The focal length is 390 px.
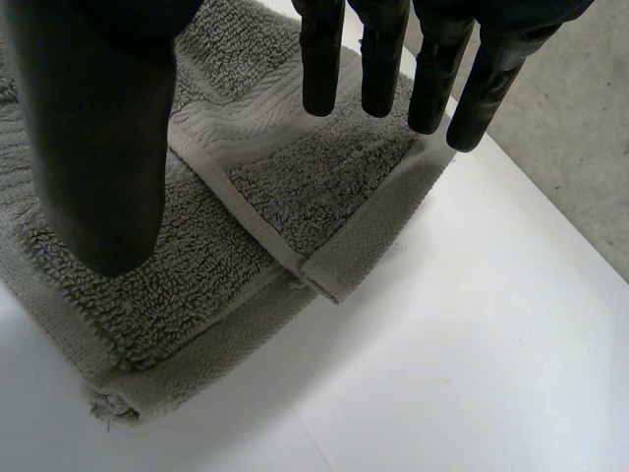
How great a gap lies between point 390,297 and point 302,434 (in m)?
0.127

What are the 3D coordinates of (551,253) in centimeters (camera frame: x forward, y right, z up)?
(44.1, 27.6, -2.3)

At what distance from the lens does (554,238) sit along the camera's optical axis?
46.5 cm

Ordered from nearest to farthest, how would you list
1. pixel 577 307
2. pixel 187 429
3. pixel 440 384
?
pixel 187 429
pixel 440 384
pixel 577 307

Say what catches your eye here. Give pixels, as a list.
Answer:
- layered towel [294,178]

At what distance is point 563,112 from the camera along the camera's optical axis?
508 mm

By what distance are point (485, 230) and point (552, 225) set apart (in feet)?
0.482

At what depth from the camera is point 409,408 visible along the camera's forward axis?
27.2 centimetres

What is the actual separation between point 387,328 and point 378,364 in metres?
0.030

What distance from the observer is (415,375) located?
28.7 centimetres

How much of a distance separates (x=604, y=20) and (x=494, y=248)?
326 mm

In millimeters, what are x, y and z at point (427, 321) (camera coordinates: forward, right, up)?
(316, 95, -72)

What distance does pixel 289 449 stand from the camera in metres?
0.228

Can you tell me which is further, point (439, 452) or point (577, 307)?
point (577, 307)

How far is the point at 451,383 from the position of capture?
0.973ft

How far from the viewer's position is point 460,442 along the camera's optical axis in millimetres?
274

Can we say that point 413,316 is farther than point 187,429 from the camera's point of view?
Yes

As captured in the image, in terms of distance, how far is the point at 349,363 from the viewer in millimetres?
271
